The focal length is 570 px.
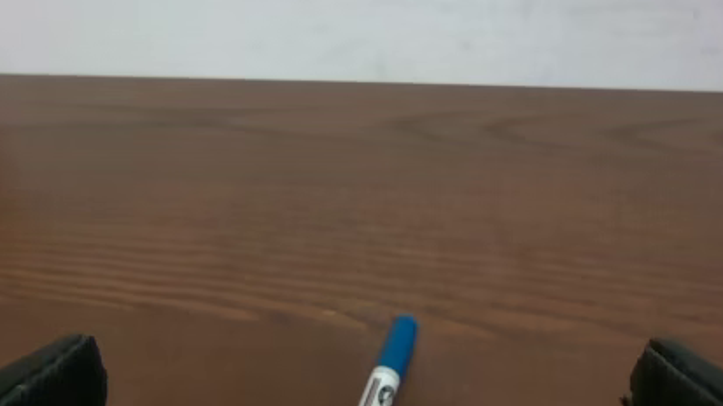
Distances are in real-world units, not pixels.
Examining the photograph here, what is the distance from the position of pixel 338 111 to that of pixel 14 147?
304 millimetres

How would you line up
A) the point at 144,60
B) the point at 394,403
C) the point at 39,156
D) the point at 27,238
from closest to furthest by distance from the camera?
the point at 394,403 < the point at 27,238 < the point at 39,156 < the point at 144,60

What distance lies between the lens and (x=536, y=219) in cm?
41.0

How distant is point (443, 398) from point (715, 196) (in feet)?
0.928

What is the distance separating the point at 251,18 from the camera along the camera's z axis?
0.592m

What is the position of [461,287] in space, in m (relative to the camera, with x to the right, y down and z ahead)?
(0.061, 0.052, 0.354)

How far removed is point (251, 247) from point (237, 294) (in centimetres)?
4.7

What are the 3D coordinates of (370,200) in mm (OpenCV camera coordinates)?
(7, -3, 435)

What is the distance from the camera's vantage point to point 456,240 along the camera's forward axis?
1.284ft

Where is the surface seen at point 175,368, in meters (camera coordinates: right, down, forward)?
(-0.099, 0.088, 0.309)

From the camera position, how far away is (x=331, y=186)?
1.484 feet

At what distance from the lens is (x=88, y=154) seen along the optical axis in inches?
19.88

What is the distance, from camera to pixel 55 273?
0.373m

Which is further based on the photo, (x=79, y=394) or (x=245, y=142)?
(x=245, y=142)

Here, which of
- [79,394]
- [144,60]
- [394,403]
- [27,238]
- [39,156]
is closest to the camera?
[79,394]

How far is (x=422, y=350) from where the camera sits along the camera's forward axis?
0.315 metres

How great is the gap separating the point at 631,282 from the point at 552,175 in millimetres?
125

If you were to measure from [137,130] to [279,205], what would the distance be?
0.672 ft

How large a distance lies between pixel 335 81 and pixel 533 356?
39.7 centimetres

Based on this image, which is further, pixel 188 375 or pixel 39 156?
pixel 39 156

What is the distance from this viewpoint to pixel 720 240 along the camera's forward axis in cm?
38.4

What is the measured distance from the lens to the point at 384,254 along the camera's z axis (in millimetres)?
381
